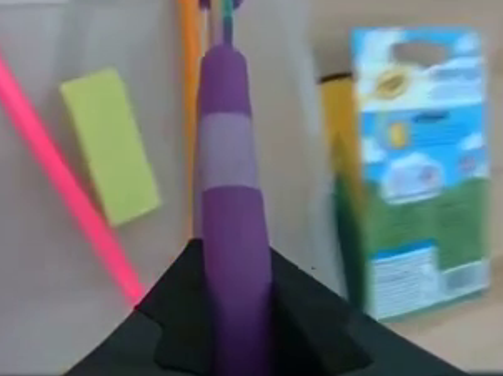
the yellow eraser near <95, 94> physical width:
2.0 centimeters
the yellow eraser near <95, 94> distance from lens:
17.5 centimeters
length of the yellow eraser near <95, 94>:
4.9 centimeters
